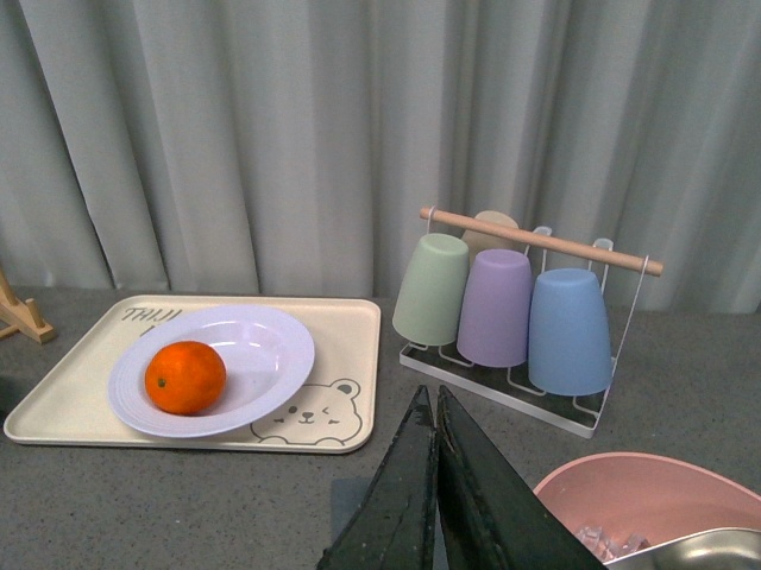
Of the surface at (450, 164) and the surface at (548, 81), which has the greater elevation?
The surface at (548, 81).
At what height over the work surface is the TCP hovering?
30.1 centimeters.
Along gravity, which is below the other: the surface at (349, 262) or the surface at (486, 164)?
The surface at (349, 262).
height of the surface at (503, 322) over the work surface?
11.1 centimeters.
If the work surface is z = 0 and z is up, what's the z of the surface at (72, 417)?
0.0 centimeters.
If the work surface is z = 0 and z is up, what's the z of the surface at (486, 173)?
18.4 centimeters.
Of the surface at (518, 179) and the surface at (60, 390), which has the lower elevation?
The surface at (60, 390).
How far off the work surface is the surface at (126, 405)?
3.6 centimeters.
